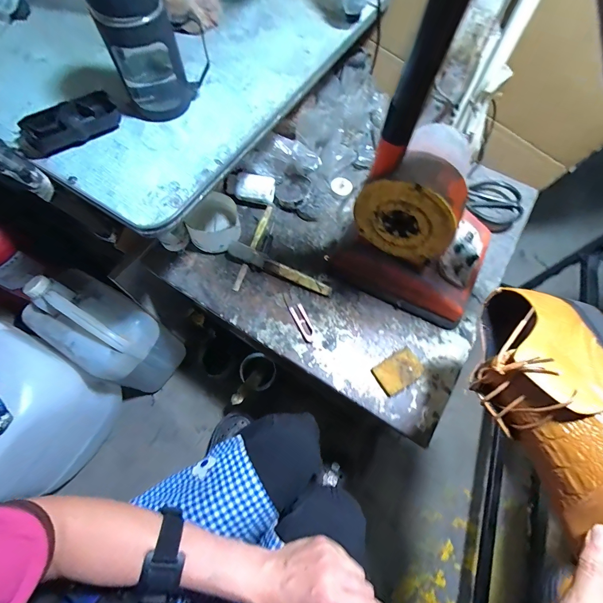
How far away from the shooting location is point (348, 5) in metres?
0.480

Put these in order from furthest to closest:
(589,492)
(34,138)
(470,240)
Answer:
(470,240), (34,138), (589,492)

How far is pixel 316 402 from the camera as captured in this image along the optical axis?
809 millimetres

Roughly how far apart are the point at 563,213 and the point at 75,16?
1.536 metres

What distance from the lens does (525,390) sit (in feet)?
0.890

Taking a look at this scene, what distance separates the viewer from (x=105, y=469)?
746 millimetres

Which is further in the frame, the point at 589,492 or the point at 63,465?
the point at 63,465

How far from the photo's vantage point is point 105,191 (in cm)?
37.2

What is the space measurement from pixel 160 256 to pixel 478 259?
0.551 meters

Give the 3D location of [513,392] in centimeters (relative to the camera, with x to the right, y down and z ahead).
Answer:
(18.5, 8.0, 27.9)

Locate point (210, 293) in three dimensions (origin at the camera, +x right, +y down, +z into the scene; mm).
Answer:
(-150, -13, 529)

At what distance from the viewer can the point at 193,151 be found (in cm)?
41.3

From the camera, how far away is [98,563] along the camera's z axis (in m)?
0.285

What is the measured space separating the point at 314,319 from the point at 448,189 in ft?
0.890

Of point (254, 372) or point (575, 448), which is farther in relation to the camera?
point (254, 372)

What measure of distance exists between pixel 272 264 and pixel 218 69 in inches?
11.59

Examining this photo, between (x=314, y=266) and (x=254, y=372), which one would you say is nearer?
(x=314, y=266)

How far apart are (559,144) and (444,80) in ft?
1.000

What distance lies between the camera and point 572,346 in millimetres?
277

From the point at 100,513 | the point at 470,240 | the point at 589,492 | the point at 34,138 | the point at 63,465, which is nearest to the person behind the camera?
the point at 589,492

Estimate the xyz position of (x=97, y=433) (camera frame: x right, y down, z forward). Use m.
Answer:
(-0.447, 0.289, 0.702)

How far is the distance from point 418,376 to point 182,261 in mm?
430

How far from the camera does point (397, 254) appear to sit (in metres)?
0.461
